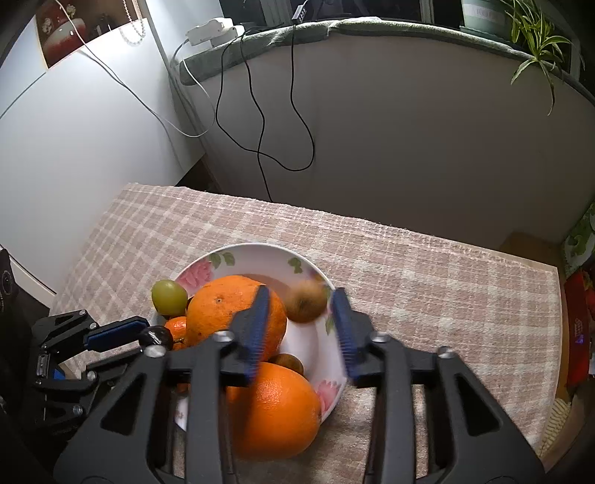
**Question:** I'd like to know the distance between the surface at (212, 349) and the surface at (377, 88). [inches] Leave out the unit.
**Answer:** 17.8

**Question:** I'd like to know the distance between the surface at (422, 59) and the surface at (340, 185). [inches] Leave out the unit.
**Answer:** 14.8

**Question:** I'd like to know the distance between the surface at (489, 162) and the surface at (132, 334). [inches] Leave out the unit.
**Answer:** 23.8

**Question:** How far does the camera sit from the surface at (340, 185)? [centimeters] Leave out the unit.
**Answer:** 58.1

